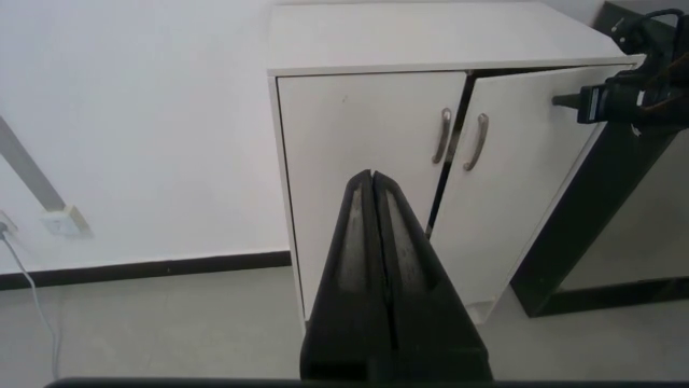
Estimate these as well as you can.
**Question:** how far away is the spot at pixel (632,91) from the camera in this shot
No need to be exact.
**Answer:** Somewhere near 17 inches.

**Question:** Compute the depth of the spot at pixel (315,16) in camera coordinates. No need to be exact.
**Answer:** Approximately 23 inches.

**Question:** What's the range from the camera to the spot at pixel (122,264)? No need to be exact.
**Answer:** 42 inches, roughly.

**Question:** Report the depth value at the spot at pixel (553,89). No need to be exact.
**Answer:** 20 inches, roughly.

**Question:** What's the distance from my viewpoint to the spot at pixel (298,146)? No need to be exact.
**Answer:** That's 20 inches.

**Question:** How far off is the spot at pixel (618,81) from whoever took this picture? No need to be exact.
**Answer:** Approximately 18 inches.

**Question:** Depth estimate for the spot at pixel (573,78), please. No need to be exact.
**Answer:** Depth: 20 inches.

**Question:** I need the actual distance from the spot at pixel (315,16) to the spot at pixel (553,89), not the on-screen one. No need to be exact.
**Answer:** About 15 inches.

